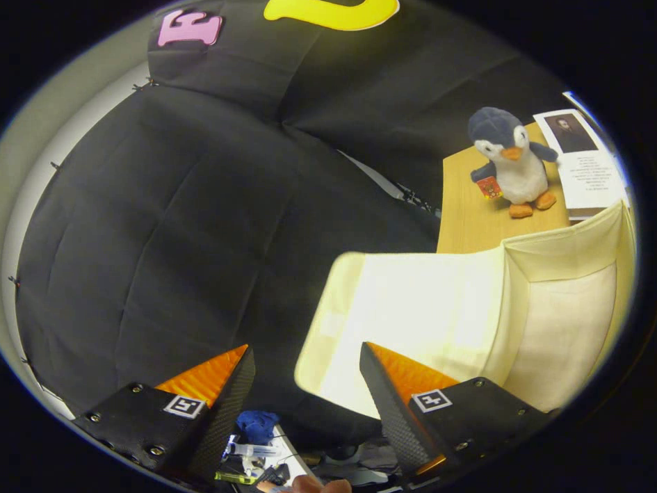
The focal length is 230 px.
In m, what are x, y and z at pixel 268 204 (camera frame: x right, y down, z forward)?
(-0.195, -0.163, 0.726)

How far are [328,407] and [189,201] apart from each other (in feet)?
3.449

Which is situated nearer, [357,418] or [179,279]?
[179,279]

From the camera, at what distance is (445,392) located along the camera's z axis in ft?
0.218

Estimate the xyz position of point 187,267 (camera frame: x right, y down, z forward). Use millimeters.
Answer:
(-428, 69, 597)

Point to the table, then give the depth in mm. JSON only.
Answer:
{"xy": [469, 213], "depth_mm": 460}

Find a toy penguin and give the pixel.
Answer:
[511, 160]

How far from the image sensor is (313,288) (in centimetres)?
75.1

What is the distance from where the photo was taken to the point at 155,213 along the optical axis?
57.2cm

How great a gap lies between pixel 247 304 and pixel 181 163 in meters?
0.601

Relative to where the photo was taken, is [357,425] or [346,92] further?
[357,425]

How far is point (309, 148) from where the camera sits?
2.591ft

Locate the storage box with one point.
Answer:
(555, 331)

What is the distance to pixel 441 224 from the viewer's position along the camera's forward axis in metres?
0.537

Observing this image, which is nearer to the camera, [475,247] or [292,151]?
[475,247]

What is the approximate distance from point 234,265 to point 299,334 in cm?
34.2

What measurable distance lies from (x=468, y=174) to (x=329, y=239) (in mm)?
515

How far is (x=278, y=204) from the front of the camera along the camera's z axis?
0.738 meters

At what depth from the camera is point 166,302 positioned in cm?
54.5

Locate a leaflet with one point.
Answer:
[587, 169]

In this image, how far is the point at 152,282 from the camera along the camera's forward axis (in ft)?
1.755
